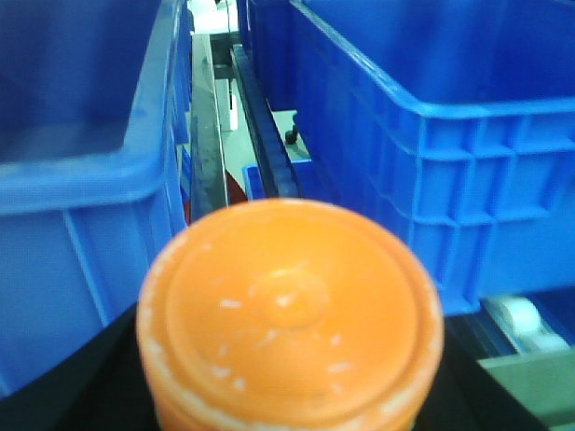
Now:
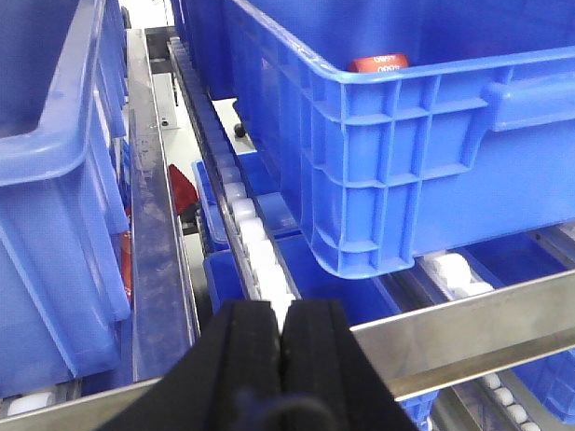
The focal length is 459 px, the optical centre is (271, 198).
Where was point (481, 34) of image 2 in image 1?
[562, 64]
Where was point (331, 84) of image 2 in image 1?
[409, 115]
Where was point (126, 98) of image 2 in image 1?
[190, 105]
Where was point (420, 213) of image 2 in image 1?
[491, 254]
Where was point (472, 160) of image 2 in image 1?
[556, 205]
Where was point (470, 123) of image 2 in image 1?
[556, 165]
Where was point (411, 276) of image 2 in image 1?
[474, 319]
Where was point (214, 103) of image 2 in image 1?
[273, 113]
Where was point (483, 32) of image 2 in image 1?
[565, 61]
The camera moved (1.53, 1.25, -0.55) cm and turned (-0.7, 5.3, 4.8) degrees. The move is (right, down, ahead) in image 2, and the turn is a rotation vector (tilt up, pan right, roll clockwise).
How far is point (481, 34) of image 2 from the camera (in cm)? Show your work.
Match in image 1: (562, 64)
Lens distortion: small
Without the rotation = (562, 64) rotated by (0.7, -5.3, -4.8) degrees = (495, 44)
Disparity in x = 495 - 481 = 14 px
Pixels from centre = 495 - 271 = 224 px
Depth = (focal length * move right - pixels from centre * move ahead) / disparity = (459 * 1.53 - 224 * (-0.55)) / 14 = (702.27 - (-123.2)) / 14 = 825.47 / 14 = 59.0 cm
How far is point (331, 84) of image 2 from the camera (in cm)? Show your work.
Match in image 1: (409, 115)
Lens distortion: small
Without the rotation = (409, 115) rotated by (0.7, -5.3, -4.8) degrees = (357, 102)
Disparity in x = 357 - 331 = 26 px
Pixels from centre = 357 - 271 = 86 px
Depth = (focal length * move right - pixels from centre * move ahead) / disparity = (459 * 1.53 - 86 * (-0.55)) / 26 = (702.27 - (-47.3)) / 26 = 749.57 / 26 = 28.8 cm
